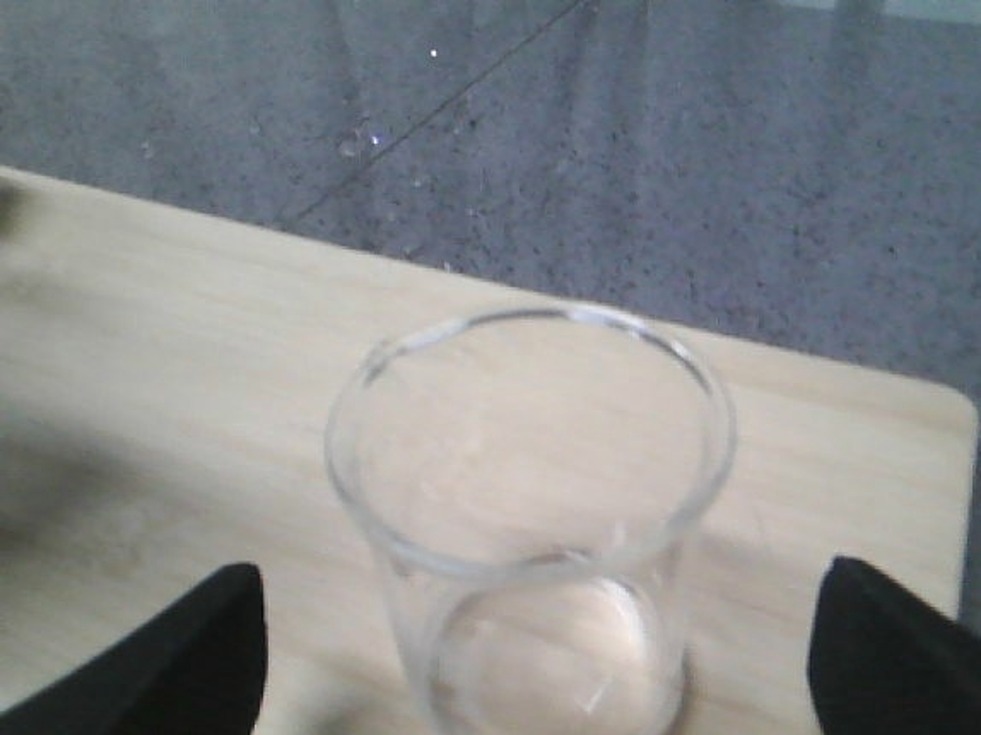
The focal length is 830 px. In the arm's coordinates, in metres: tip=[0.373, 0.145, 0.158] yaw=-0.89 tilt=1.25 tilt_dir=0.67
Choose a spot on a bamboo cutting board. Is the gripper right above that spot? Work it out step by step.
Bamboo cutting board: pixel (180, 349)
Going straight down, the gripper lands at: (559, 724)
Gap right in the image: about -0.092 m
Gap up in the image: about 0.100 m
Image right, in the arm's axes = (cos(yaw), sin(yaw)) = (cos(-0.89), sin(-0.89)) = (0.629, -0.777)
Image up, in the arm's axes = (-sin(yaw), cos(yaw)) = (0.777, 0.629)
Move = gap right * image right + gap up * image up = -0.092 * (0.629, -0.777) + 0.100 * (0.777, 0.629) = (0.020, 0.134) m
Goal = tip + move = (0.373, 0.145) + (0.020, 0.134) = (0.393, 0.279) m
Length of the move = sqrt(0.020^2 + 0.134^2) = 0.135 m
Lined up (within 0.02 m)? 0.135 >= 0.02, so no
